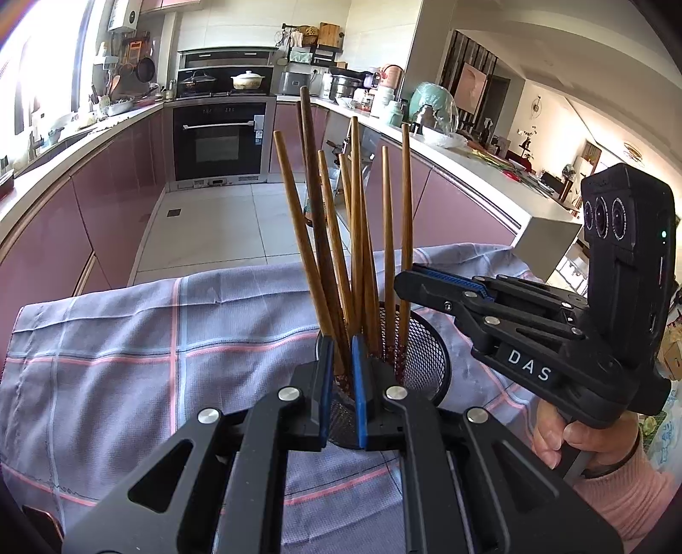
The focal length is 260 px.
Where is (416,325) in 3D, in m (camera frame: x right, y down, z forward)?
(0.053, 0.036, 0.183)

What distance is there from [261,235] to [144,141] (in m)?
1.03

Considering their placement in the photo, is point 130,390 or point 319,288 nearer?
point 319,288

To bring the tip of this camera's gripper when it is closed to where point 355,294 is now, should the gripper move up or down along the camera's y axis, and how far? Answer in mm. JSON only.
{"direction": "up", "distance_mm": 23}

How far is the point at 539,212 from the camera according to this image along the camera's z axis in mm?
584

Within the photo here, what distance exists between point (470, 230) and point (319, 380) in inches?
30.71

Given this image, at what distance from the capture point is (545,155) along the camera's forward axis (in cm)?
340.0

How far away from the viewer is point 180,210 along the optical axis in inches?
63.36

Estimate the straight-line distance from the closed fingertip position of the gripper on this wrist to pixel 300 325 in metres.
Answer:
0.14

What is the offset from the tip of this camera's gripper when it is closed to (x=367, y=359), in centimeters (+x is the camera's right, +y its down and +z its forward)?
(1.0, -0.2, -3.2)

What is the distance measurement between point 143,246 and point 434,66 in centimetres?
216.0

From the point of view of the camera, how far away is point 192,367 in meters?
0.20

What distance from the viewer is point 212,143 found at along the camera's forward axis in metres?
1.69

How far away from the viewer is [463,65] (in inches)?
90.41

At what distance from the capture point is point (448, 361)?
156 millimetres

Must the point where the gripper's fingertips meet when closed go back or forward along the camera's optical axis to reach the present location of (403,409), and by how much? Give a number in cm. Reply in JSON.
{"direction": "back", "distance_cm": 6.0}

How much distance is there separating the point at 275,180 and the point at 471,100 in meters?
2.90

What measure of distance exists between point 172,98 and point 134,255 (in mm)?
1376

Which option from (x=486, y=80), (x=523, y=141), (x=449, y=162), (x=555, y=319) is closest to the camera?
(x=555, y=319)

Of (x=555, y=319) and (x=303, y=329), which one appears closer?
(x=555, y=319)

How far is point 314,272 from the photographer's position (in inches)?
5.48

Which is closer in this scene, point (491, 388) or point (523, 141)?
point (491, 388)

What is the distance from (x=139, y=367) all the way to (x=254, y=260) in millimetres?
1262

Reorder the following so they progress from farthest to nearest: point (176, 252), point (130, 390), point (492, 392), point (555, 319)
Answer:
1. point (176, 252)
2. point (492, 392)
3. point (130, 390)
4. point (555, 319)

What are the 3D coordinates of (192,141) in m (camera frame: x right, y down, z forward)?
(-1.165, -1.046, 1.599)

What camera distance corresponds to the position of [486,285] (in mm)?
144

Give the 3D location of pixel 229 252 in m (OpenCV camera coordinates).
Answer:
(-0.645, -0.136, 1.401)
